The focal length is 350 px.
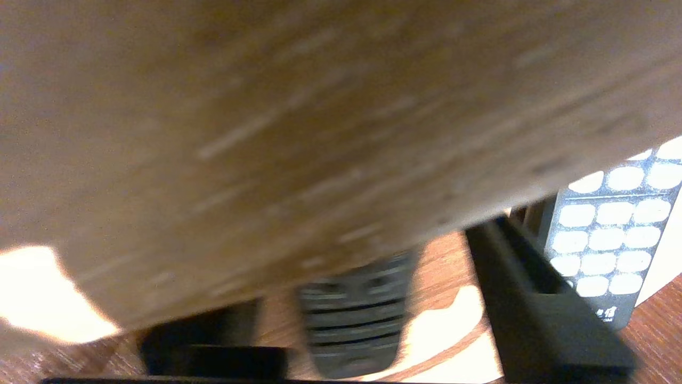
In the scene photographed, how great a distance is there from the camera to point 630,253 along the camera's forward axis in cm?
12.5

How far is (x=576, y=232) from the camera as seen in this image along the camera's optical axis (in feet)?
0.396

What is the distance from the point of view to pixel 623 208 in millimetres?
118

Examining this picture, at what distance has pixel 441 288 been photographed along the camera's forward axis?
155 millimetres

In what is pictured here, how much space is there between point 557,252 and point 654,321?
88mm

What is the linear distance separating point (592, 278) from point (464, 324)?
0.195 ft

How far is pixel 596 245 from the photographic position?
0.403 ft

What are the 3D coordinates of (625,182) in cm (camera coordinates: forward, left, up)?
(11.5, -9.4, 0.4)

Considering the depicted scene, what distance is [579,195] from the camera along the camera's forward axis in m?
0.116

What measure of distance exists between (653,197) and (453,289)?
0.261ft

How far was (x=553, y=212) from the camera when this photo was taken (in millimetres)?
117

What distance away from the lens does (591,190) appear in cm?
11.5

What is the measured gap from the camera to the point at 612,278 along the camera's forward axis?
12.9 centimetres

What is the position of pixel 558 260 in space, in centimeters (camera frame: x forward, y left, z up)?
(12.4, -7.8, -2.3)

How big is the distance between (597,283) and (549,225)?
1.38 inches

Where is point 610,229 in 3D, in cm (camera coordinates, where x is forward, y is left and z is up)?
(12.1, -9.4, -1.2)

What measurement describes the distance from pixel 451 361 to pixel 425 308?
0.041 m
